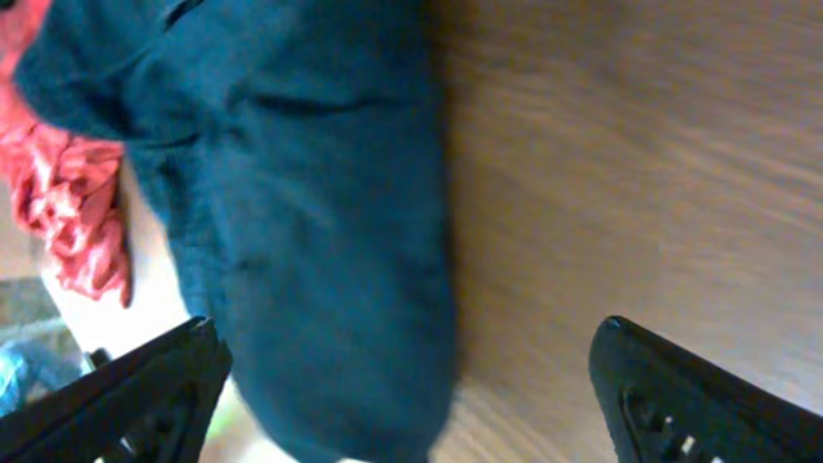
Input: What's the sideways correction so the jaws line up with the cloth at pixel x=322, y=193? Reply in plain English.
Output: Roughly 35 mm to the left for the cloth at pixel x=322, y=193.
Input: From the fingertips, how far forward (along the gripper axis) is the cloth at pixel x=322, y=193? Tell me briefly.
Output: 86 mm along the approach axis.
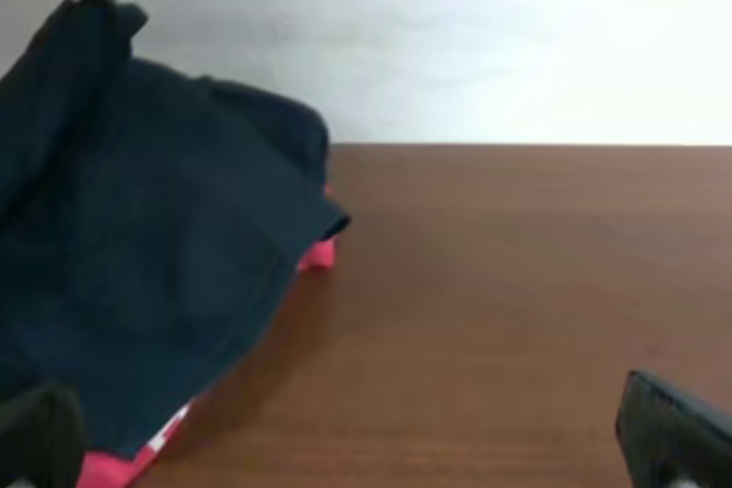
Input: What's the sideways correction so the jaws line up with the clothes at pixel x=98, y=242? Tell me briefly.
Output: Roughly 145 mm to the left for the clothes.
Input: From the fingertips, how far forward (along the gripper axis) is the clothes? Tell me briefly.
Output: 203 mm along the approach axis.
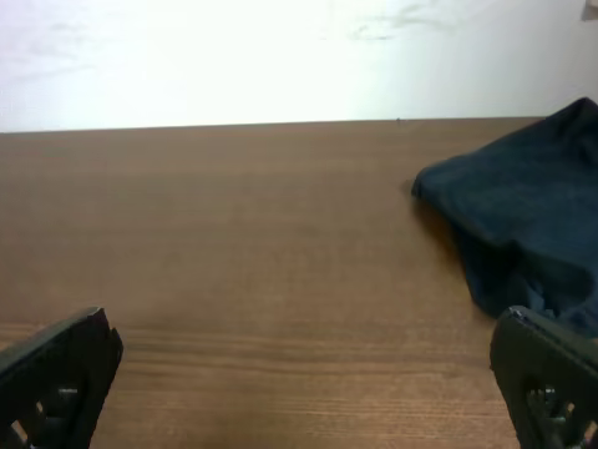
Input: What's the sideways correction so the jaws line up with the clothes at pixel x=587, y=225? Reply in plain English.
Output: Roughly 194 mm to the right for the clothes at pixel x=587, y=225.
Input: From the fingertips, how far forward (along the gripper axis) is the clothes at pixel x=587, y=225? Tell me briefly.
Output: 179 mm along the approach axis.
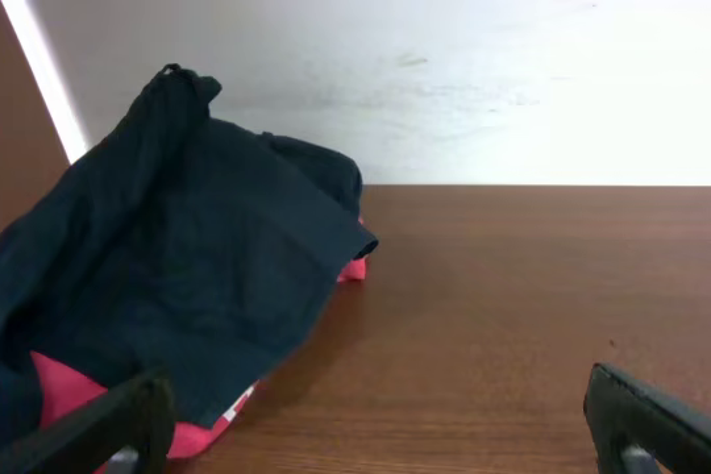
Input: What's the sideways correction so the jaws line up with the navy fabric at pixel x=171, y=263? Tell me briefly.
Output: Roughly 156 mm to the left for the navy fabric.
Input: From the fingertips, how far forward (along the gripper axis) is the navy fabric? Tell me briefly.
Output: 202 mm along the approach axis.
